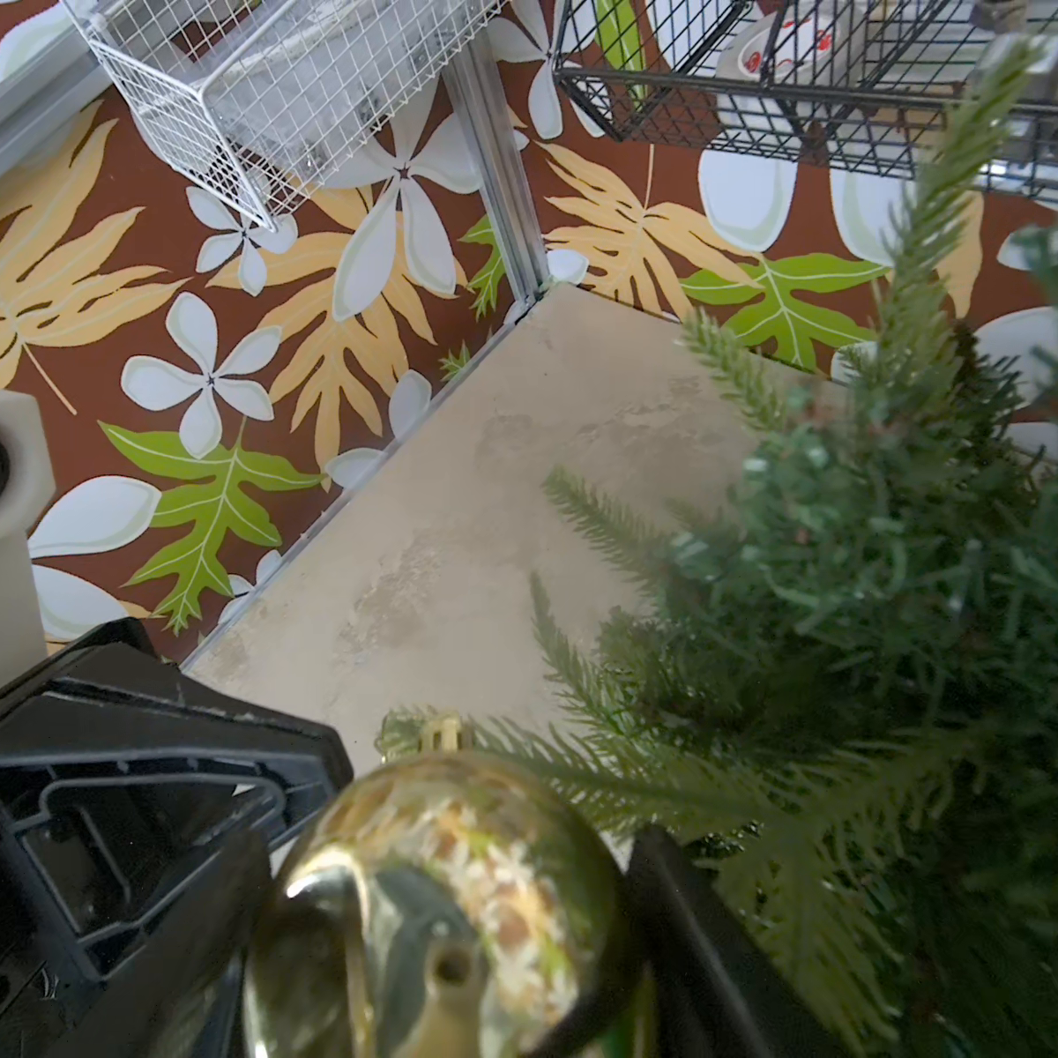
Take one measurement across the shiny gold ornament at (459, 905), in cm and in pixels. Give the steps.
Real span ≈ 4.4 cm
Edges: (269, 905), (622, 905)
Apparent span = 622 − 269 = 353 px
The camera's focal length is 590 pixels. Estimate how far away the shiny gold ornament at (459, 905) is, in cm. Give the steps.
Depth = focal length × real span / apparent span = 590 × 4.4 / 353 = 7.4 cm
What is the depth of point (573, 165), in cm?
58.5
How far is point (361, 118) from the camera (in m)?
0.38
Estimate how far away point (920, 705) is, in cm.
12.1
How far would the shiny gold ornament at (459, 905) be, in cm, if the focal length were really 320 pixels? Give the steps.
Depth = focal length × real span / apparent span = 320 × 4.4 / 353 = 4.0 cm
